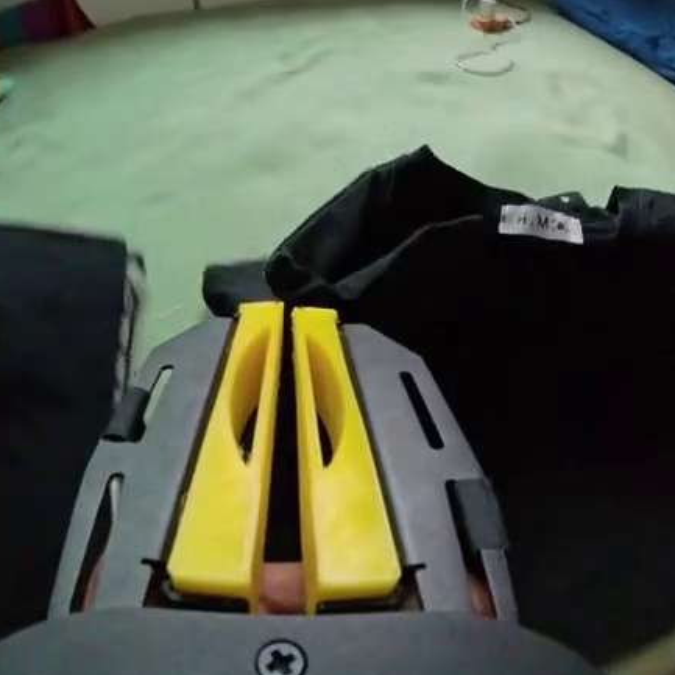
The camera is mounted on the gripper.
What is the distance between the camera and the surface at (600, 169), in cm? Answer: About 59.2 cm.
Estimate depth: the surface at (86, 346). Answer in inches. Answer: Maybe 12.5 in.
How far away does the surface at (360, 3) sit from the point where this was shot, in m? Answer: Around 1.170 m.
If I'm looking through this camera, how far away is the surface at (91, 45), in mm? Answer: Looks like 1001 mm.
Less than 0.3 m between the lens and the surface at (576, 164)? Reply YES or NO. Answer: NO.
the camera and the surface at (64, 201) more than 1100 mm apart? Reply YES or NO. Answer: NO.
